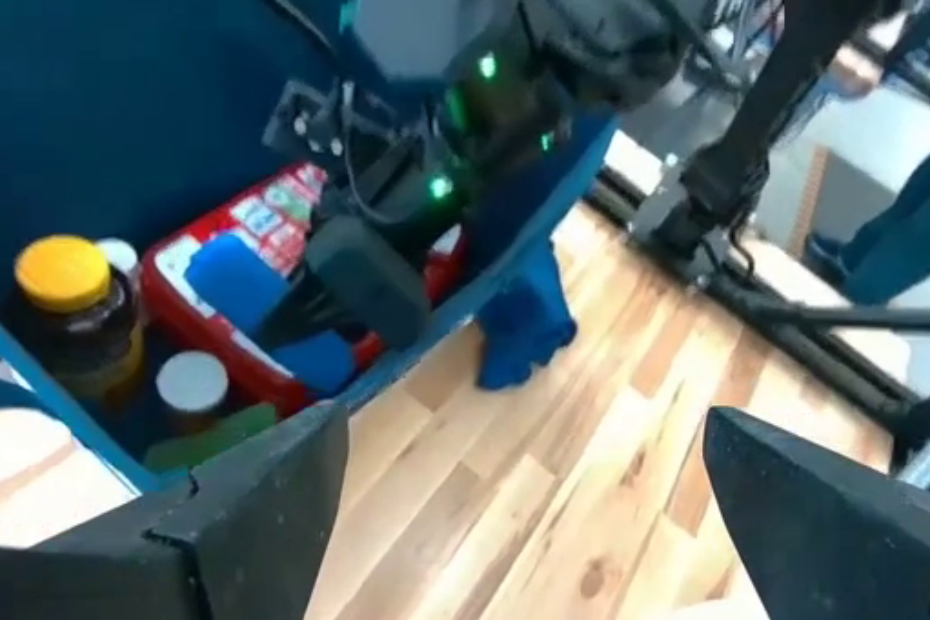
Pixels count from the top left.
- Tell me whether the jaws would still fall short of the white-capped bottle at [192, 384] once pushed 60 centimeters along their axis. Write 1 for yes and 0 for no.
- 0
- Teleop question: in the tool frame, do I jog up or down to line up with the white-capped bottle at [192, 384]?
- It's down.
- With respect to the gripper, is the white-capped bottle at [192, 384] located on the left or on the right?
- That's left.
